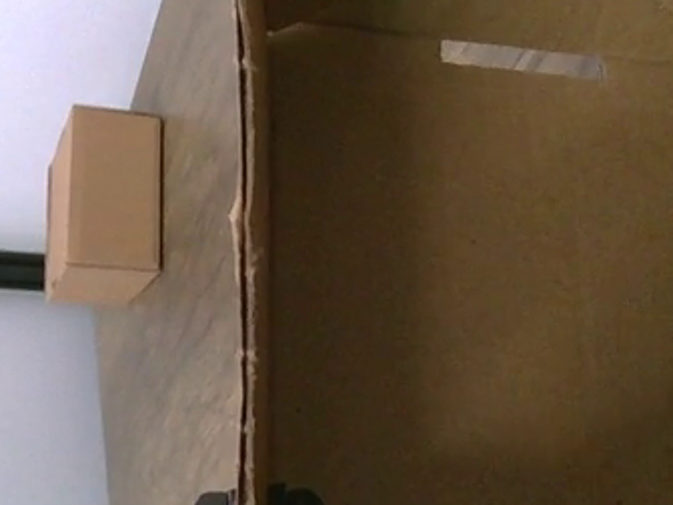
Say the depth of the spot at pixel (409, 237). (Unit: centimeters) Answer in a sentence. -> The camera sees the spot at pixel (409, 237) at a depth of 12.3 centimetres.
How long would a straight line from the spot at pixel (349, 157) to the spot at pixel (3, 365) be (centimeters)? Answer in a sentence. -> The estimated distance from the spot at pixel (3, 365) to the spot at pixel (349, 157) is 67.3 centimetres.
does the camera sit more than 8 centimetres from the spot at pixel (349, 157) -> yes
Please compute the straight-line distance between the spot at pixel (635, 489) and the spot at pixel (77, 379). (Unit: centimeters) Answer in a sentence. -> The estimated distance from the spot at pixel (77, 379) to the spot at pixel (635, 489) is 67.3 centimetres.
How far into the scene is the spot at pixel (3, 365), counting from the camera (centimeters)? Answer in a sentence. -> Along the camera's viewing axis, the spot at pixel (3, 365) is 70.5 centimetres out.
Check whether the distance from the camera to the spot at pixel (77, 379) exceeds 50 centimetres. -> yes
